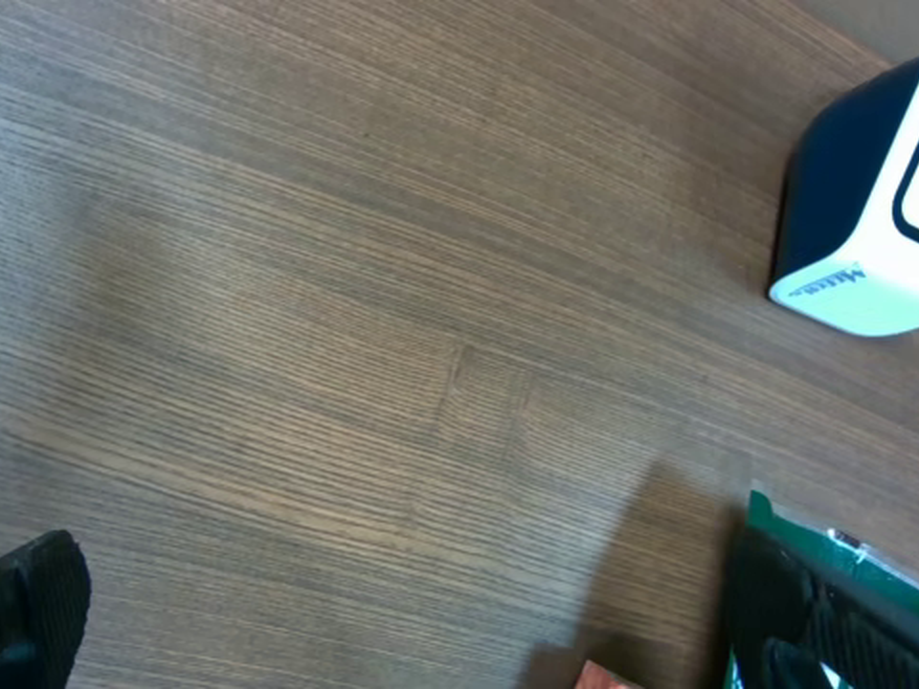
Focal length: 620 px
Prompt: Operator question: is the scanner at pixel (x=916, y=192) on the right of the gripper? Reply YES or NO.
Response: YES.

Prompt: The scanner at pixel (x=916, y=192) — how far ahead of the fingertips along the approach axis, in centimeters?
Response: 21.7 centimeters in the pointing direction.

